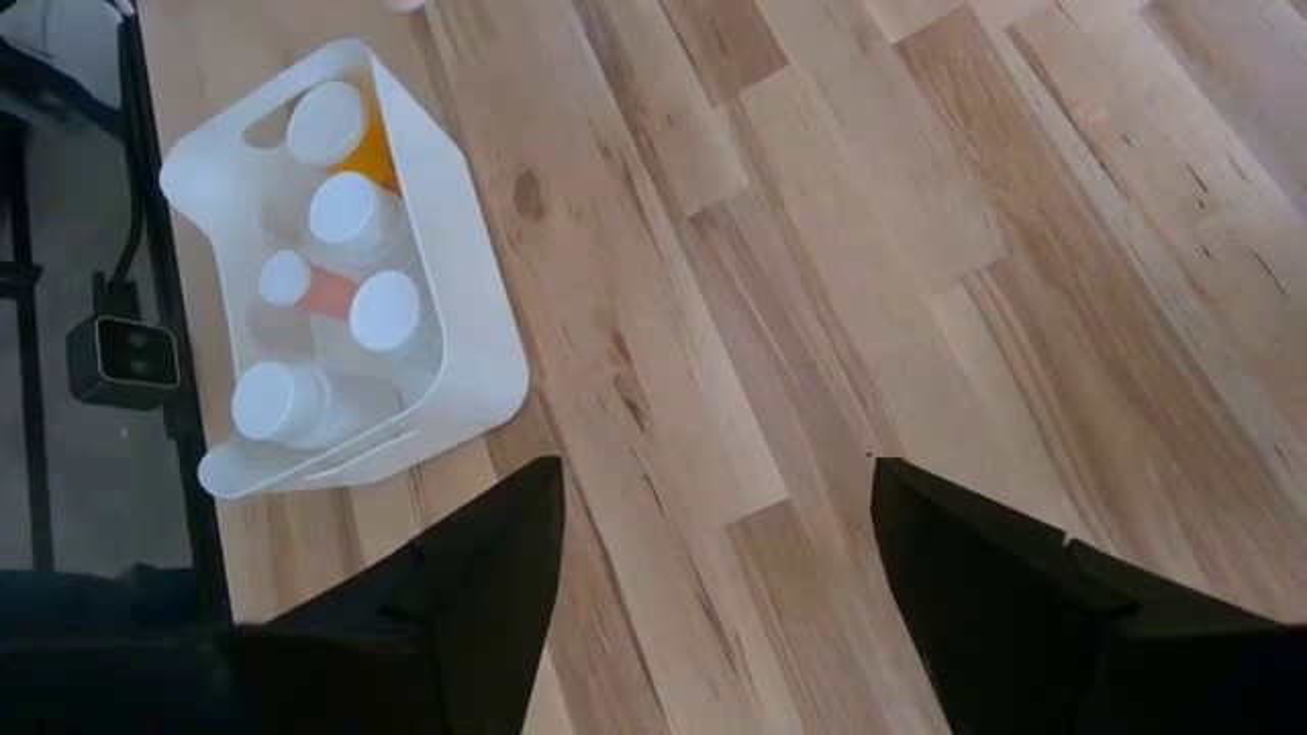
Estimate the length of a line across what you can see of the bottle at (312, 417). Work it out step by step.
Real size ≈ 3.7 cm
Endpoints: (307, 448), (322, 369)
Size in pixels = √((322 − 307)² + (448 − 369)²) = 80 px
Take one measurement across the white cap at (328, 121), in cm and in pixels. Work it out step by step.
Real size ≈ 4.3 cm
Endpoints: (308, 163), (347, 85)
Size in pixels = √((347 − 308)² + (163 − 85)²) = 87 px
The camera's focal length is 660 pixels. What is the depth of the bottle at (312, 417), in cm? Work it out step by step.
Depth = focal length × real size ÷ size in pixels = 660 × 3.7 ÷ 80 = 30.5 cm
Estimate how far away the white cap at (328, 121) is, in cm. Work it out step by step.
Depth = focal length × real size ÷ size in pixels = 660 × 4.3 ÷ 87 = 32.6 cm
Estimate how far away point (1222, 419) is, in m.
0.244
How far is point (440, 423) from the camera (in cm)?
28.5
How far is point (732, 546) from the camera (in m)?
0.292
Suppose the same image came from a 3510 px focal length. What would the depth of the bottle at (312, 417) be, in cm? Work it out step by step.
Depth = focal length × real size ÷ size in pixels = 3510 × 3.7 ÷ 80 = 162.3 cm
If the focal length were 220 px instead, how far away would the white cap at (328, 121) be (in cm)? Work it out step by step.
Depth = focal length × real size ÷ size in pixels = 220 × 4.3 ÷ 87 = 10.9 cm
